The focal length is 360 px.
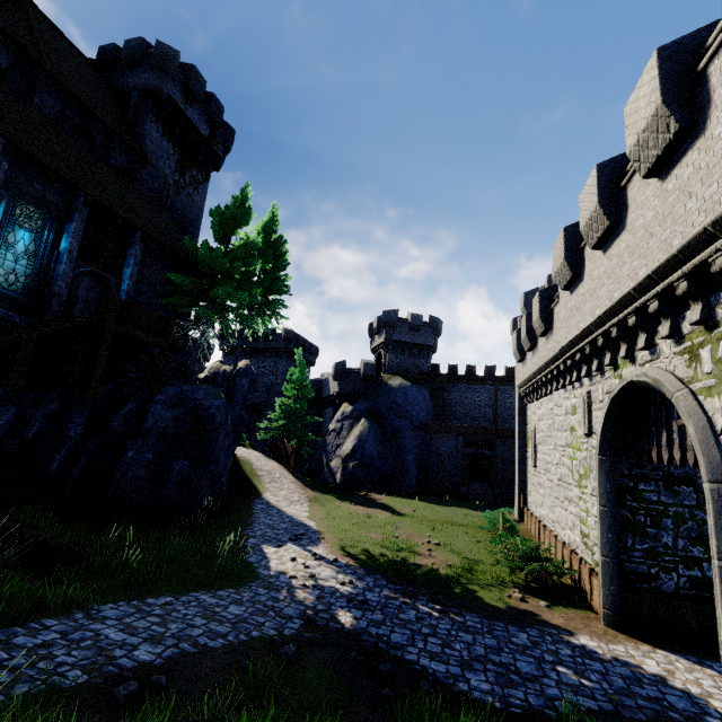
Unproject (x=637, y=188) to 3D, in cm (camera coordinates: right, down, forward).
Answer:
(639, -397, 833)

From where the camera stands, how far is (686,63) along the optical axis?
6.52 metres

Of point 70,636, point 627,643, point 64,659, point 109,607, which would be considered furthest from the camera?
point 627,643

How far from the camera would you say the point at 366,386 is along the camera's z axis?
36.3 metres

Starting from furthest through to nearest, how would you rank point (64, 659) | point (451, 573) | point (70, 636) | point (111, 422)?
point (111, 422) > point (451, 573) > point (70, 636) > point (64, 659)

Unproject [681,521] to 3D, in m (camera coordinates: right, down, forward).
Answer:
(8.97, 4.49, 10.09)

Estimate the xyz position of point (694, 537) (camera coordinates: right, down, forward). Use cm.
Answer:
(919, 487, 995)

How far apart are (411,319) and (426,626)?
3119 centimetres

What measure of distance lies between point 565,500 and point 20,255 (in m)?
23.5

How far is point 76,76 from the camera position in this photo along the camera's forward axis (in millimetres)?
19391

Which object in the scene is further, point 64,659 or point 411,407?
point 411,407

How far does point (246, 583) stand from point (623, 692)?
9.26 m

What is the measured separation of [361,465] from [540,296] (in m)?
19.3

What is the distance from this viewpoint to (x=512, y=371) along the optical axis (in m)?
39.0

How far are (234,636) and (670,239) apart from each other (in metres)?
11.7

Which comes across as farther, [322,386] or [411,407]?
[322,386]

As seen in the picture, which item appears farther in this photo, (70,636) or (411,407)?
(411,407)

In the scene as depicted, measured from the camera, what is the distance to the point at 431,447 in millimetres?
31750

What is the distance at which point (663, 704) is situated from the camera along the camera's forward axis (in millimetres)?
7000

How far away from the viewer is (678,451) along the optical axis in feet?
27.3

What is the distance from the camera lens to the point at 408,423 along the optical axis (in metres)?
32.3

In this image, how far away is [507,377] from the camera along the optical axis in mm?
39000

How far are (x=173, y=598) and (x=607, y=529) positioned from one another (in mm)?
11712
